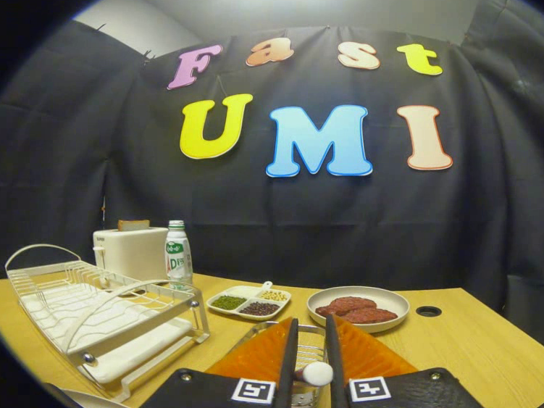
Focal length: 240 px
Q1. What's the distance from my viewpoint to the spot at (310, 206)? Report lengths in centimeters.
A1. Estimated at 75.6cm.

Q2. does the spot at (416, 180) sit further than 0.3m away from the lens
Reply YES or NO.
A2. YES

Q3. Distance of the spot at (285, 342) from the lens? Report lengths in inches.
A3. It's roughly 3.9in from the lens.

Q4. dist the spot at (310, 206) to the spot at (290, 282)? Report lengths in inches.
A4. 11.8in

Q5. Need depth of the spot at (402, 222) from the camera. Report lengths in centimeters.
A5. Looks like 66.1cm.

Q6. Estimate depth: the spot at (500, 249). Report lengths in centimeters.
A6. The depth is 49.5cm.

